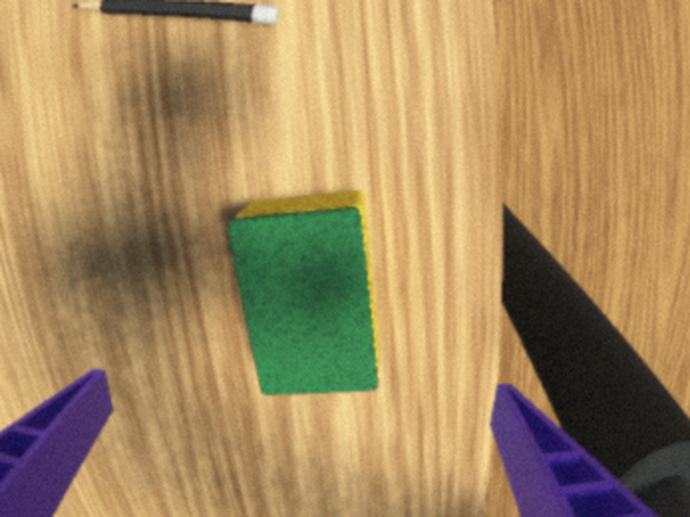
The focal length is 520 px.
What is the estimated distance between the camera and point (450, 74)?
219 mm

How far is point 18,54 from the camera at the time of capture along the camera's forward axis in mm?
227

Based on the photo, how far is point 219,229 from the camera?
0.252 m

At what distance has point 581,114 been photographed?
85.9 cm

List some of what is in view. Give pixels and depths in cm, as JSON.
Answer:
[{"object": "pencil", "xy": [183, 8], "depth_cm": 20.9}, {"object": "sponge", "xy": [309, 293], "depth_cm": 21.6}]

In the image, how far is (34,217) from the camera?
0.846 ft

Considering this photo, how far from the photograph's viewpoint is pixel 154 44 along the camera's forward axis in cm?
22.3

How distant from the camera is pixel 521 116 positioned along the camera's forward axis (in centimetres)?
87.1

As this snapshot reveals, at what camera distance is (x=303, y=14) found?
215mm
